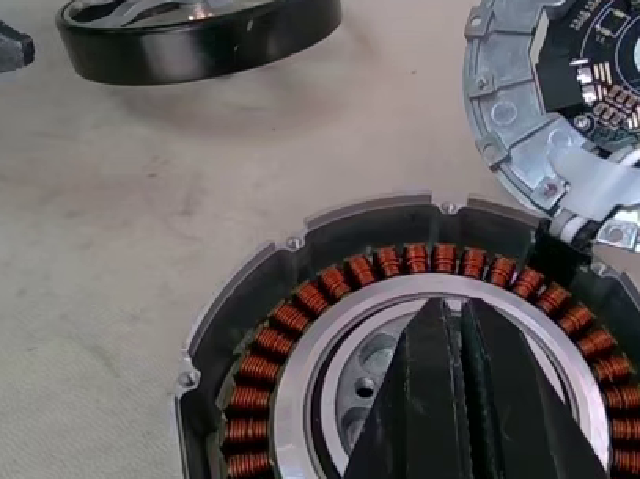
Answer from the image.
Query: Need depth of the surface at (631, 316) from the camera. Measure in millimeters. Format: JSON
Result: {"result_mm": 112}
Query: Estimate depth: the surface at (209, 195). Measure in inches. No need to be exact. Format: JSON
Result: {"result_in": 7}
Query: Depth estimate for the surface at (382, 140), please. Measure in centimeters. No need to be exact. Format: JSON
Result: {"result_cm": 18}
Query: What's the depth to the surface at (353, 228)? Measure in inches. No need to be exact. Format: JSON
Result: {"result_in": 5}
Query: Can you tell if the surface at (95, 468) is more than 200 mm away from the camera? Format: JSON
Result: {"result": false}
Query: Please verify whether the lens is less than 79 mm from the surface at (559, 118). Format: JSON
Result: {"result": false}
